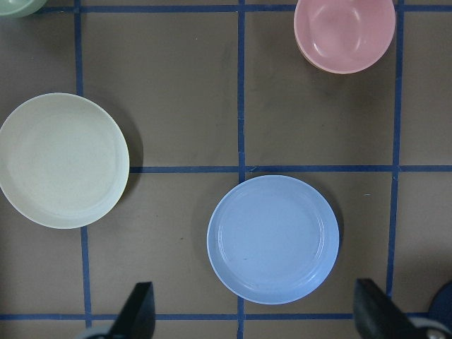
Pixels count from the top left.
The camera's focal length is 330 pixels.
What's the left-right and up-down distance between where the gripper is pointing and the pink plate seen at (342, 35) in mm? Format: JSON Count left and up as positive. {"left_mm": -157, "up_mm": 218}
tcp to the pink plate along the approach axis, how far
(Unit: mm) Format: JSON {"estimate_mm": 350}
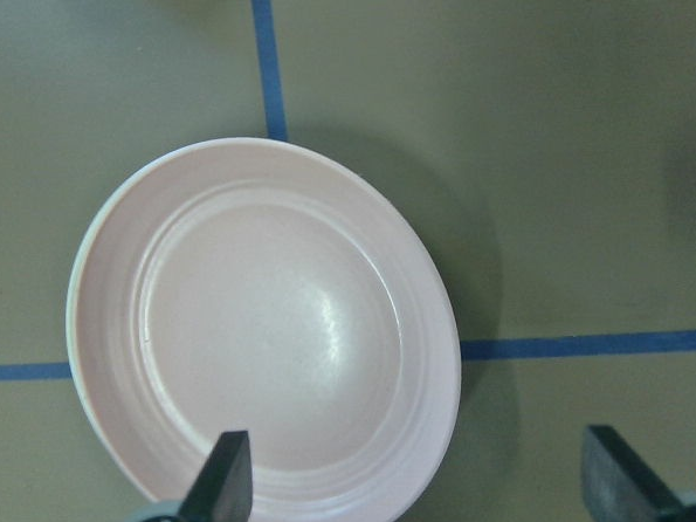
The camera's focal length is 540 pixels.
What's the left-right and up-down distance between where the gripper is pointing and the cream plate seen at (254, 293) in mm? Format: JSON Use signs: + is left and up. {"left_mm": 73, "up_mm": 19}
tcp to the cream plate seen at (254, 293) along the approach axis, how far
(Unit: mm) Format: JSON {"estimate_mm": 123}
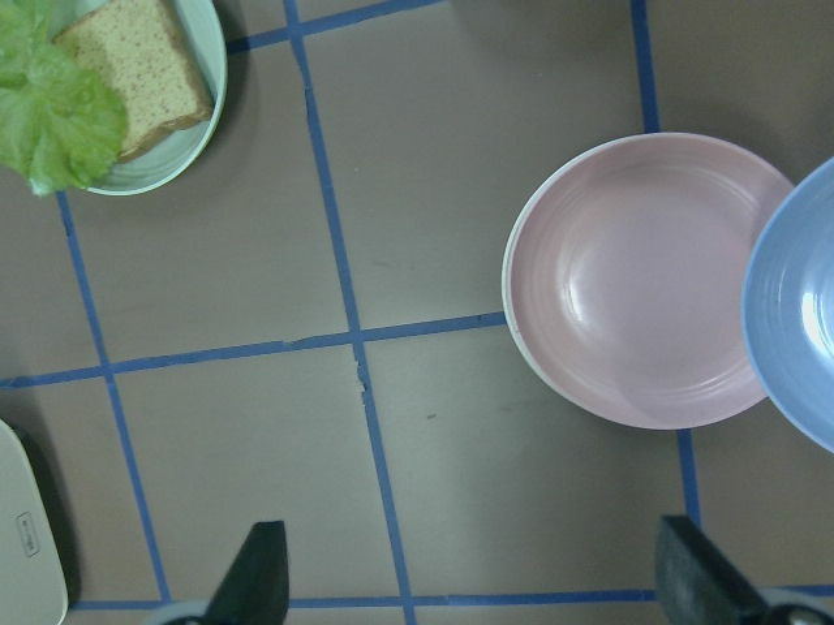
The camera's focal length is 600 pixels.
What's the left-right and up-down distance between where the gripper is pointing and the pink plate seen at (627, 257) in mm? Format: JSON Count left and up as positive. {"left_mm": -133, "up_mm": 67}
tcp to the pink plate seen at (627, 257) along the approach axis, how far
(Unit: mm) Format: JSON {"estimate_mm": 281}
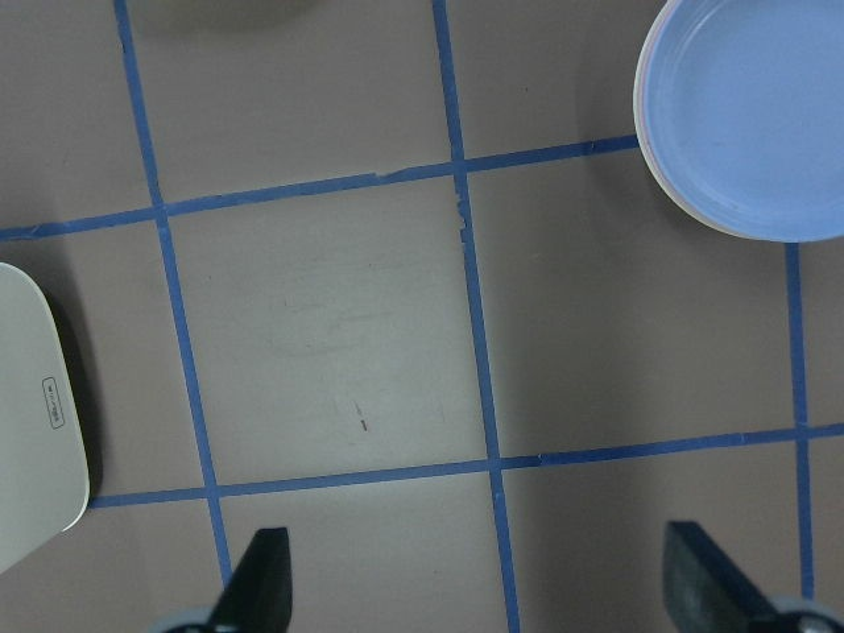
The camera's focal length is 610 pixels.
What's the left-right and up-down distance between where the gripper is pointing and the blue plate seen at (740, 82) in mm? Format: JSON Use signs: + is left and up. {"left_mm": -210, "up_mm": 194}
tcp to the blue plate along the approach axis, how far
(Unit: mm) Format: JSON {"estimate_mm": 302}
